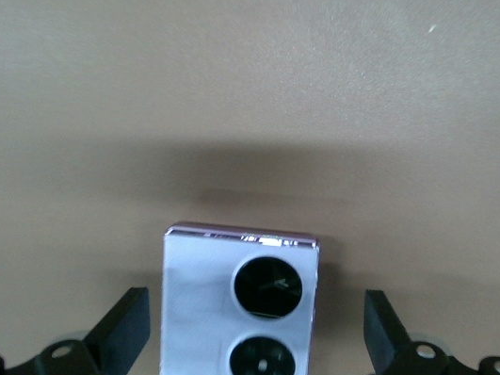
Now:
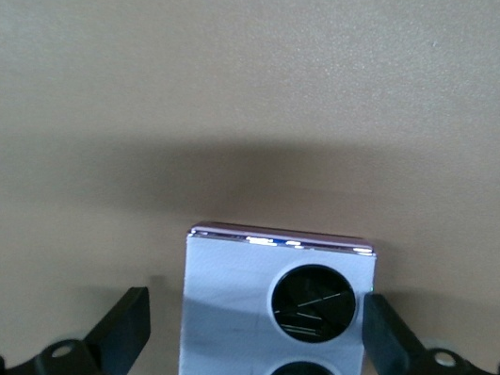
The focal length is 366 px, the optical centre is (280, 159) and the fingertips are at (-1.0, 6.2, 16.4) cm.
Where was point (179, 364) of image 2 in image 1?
[161, 339]
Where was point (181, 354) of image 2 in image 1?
[162, 331]
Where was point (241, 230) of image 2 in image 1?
[209, 228]
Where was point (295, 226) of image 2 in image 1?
[254, 225]
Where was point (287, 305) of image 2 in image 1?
[247, 289]
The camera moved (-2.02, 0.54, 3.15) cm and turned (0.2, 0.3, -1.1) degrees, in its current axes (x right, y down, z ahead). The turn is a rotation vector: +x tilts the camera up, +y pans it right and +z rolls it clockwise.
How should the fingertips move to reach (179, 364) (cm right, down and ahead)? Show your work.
Same point in image 1: (161, 339)
Lens distortion: small
Corrected for the turn = (161, 339) rotated by (-0.2, -0.3, 1.1) degrees = (155, 339)
Disparity in y = 339 − 364 = -25 px
Pixels from centre = 339 − 159 = 180 px
Depth = (focal length × move down − pixels from centre × move ahead) ÷ disparity = (366 × 0.54 − 180 × 3.15) ÷ (-25) = (197.64 − 567) ÷ (-25) = -369.36 ÷ (-25) = 14.8 cm
Right of the camera = (x − centre x) × depth ÷ focal length = (179 − 280) × 14.8 ÷ 366 = -4.1 cm
Down from the camera = (y − centre y) × depth ÷ focal length = (364 − 159) × 14.8 ÷ 366 = 8.3 cm
Offset = (right, down, depth) − fingertips = (-4.1, 8.3, 14.8) − (-1.0, 6.2, 16.4) = (-3.1, 2.1, -1.6) cm
Would closing now pinch that exact spot? no
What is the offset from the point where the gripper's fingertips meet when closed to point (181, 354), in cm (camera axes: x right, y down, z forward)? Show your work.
Same point in image 1: (162, 331)
Lens distortion: small
Corrected for the turn = (162, 331) rotated by (-0.2, -0.3, 1.1) degrees = (156, 331)
Disparity in x = 156 − 181 = -25 px
Pixels from centre = 156 − 280 = -124 px
Depth = (focal length × move right − pixels from centre × move ahead) ÷ disparity = (366 × (-2.02) − (-124) × 3.15) ÷ (-25) = (-739.32 − (-390.6)) ÷ (-25) = -348.72 ÷ (-25) = 13.9 cm
Right of the camera = (x − centre x) × depth ÷ focal length = (181 − 280) × 13.9 ÷ 366 = -3.8 cm
Down from the camera = (y − centre y) × depth ÷ focal length = (354 − 159) × 13.9 ÷ 366 = 7.4 cm
Offset = (right, down, depth) − fingertips = (-3.8, 7.4, 13.9) − (-1.0, 6.2, 16.4) = (-2.8, 1.2, -2.5) cm
Would closing now pinch that exact spot? maybe
